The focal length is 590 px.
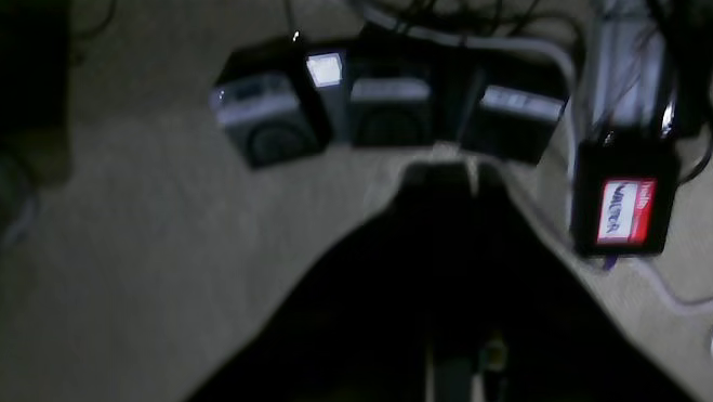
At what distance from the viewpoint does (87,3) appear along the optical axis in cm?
60.6

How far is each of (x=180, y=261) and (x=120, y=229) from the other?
7.8 centimetres

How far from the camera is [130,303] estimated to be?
82.7 centimetres

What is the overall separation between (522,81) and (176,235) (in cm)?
45.2

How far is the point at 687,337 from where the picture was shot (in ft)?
2.610

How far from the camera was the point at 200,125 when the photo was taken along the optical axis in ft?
2.184

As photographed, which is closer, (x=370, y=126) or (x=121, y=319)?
(x=370, y=126)

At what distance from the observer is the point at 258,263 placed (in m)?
0.766

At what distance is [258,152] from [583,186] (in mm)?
341

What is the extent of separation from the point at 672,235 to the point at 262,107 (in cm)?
52.5

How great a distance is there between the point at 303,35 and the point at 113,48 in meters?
0.190

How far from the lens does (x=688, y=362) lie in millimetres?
823

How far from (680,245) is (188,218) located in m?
0.616

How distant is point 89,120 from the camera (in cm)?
68.3

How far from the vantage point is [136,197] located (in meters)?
0.731

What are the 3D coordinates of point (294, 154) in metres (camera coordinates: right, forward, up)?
(-0.062, 0.642, 0.050)

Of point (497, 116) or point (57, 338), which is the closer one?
point (497, 116)

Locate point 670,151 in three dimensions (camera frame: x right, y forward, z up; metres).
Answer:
(0.309, 0.541, 0.050)

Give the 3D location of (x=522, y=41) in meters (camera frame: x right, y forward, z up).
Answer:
(0.166, 0.570, 0.159)

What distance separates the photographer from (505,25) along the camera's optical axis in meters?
0.565

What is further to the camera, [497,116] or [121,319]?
[121,319]
